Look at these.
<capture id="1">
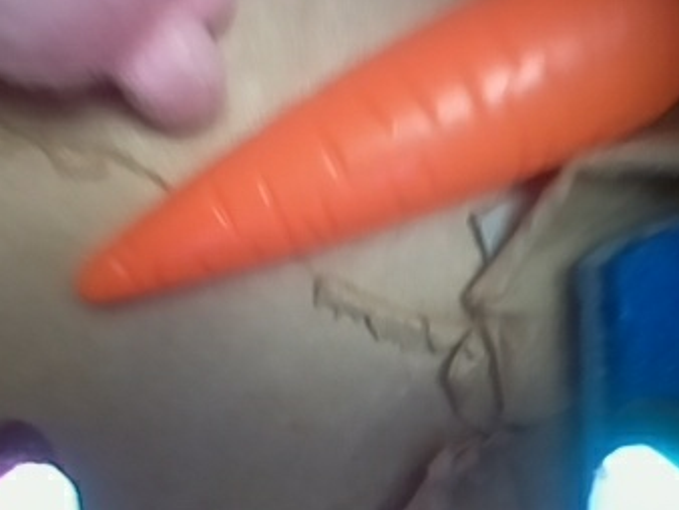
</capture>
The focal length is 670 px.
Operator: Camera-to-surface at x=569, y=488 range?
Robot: 12.0 cm
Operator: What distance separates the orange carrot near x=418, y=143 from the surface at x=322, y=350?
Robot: 4.0 cm
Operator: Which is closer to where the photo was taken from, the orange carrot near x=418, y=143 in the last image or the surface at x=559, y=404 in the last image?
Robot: The orange carrot near x=418, y=143 in the last image
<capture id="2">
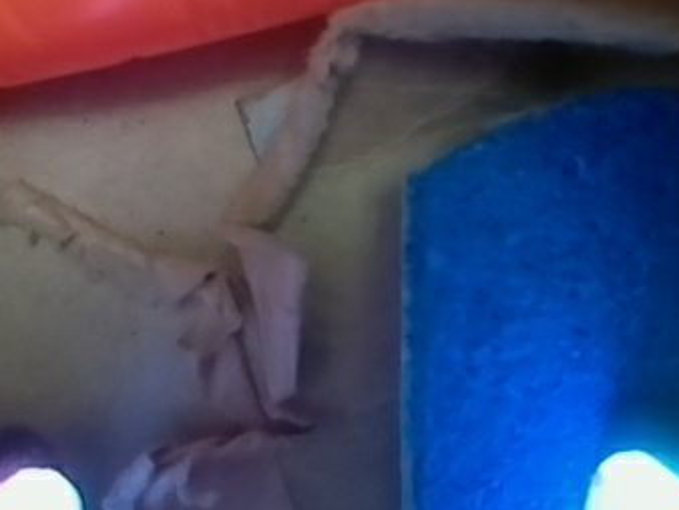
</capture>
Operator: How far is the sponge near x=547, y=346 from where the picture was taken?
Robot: 6.5 cm
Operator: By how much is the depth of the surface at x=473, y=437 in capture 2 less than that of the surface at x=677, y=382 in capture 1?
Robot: 3.8 cm
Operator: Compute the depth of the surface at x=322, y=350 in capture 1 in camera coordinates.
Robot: 11.0 cm
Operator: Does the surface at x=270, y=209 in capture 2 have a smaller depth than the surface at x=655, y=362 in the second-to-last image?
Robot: Yep
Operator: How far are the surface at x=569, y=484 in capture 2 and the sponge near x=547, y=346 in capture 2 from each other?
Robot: 1.5 cm
